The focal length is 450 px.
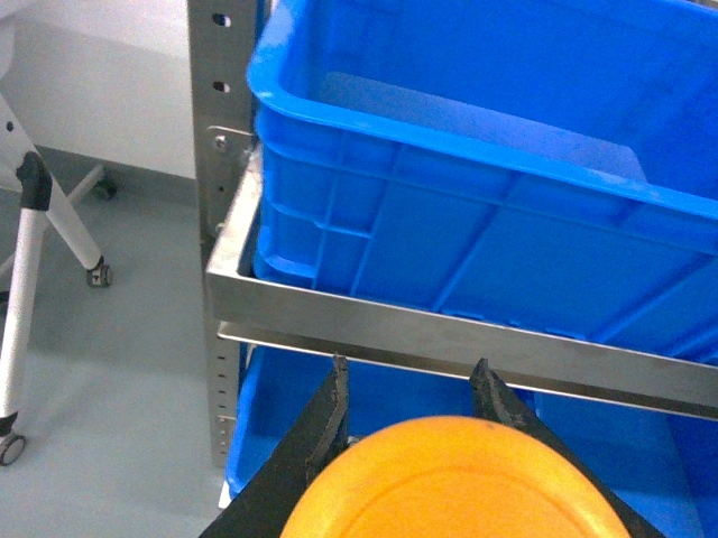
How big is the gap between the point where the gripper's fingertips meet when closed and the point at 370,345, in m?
0.27

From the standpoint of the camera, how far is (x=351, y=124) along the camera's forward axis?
0.686ft

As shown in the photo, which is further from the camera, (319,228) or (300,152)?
(319,228)

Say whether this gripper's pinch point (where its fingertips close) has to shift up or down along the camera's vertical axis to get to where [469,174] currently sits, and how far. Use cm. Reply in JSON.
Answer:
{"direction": "up", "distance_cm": 7.7}

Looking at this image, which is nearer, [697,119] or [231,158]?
[231,158]

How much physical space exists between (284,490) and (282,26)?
0.816 ft

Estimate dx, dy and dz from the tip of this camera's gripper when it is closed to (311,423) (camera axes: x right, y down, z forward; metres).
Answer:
(-0.018, 0.002, -0.024)

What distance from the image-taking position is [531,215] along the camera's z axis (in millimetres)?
250

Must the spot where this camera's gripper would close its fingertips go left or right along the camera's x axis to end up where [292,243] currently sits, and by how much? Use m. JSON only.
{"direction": "left", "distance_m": 0.058}

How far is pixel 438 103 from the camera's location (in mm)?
524

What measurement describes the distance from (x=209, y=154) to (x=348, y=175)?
21.6cm

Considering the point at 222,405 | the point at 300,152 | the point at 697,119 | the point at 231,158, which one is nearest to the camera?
the point at 300,152

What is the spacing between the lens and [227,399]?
2.339 ft

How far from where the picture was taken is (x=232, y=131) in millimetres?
384

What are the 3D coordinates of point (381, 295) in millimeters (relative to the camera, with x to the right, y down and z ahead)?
(11, 12, 326)

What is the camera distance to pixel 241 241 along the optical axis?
32.8 cm

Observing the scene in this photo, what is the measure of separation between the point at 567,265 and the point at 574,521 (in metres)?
0.24

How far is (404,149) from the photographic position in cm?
21.9

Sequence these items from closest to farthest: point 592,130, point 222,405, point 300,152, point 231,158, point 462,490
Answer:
point 462,490 < point 300,152 < point 231,158 < point 592,130 < point 222,405

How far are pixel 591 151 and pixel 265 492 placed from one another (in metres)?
0.59

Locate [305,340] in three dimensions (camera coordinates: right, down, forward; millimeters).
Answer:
(-52, 52, 387)

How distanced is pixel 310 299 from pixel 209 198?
18.6cm

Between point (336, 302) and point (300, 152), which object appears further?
point (336, 302)

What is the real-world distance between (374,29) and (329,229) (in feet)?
1.03

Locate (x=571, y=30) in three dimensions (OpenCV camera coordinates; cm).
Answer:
(20.9, -25.5, 45.7)

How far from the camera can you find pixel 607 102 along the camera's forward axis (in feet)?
1.70

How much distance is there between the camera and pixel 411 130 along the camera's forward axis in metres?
0.22
